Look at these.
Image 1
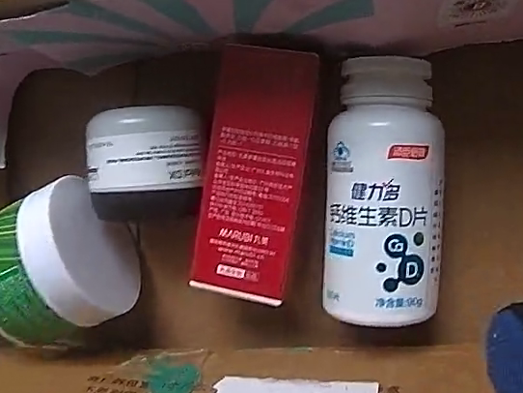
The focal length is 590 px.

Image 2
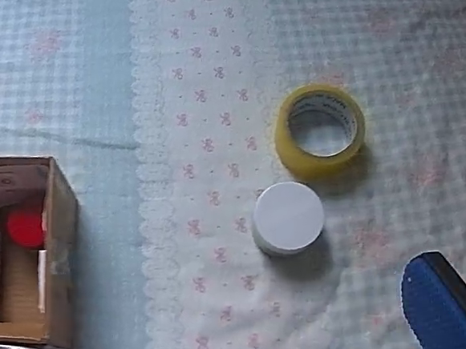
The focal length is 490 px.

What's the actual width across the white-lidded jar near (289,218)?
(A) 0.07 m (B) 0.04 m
A
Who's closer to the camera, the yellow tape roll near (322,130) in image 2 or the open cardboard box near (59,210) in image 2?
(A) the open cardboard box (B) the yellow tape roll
A
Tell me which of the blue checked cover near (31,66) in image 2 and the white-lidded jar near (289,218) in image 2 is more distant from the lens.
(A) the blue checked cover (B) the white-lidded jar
A
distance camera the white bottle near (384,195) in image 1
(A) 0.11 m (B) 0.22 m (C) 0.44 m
B
